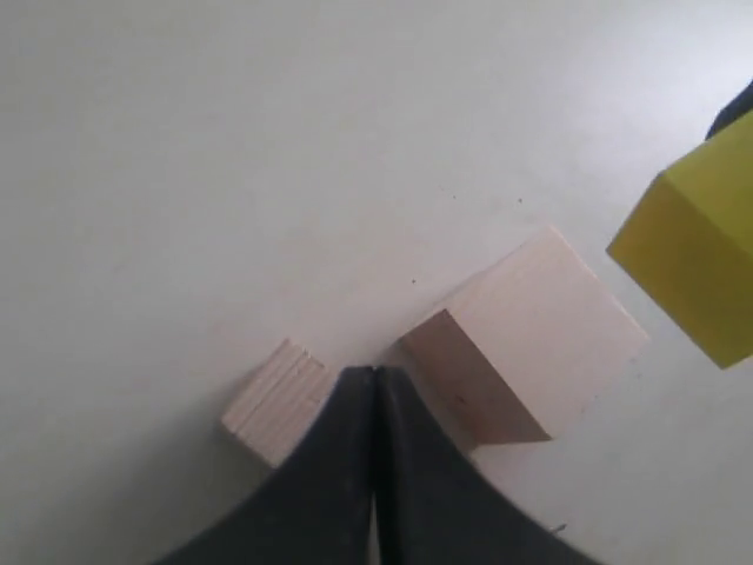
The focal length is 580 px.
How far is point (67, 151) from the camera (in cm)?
33.4
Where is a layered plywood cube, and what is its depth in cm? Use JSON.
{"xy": [526, 344], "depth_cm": 27.8}
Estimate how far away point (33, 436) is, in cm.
28.2
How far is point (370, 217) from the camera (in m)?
0.368
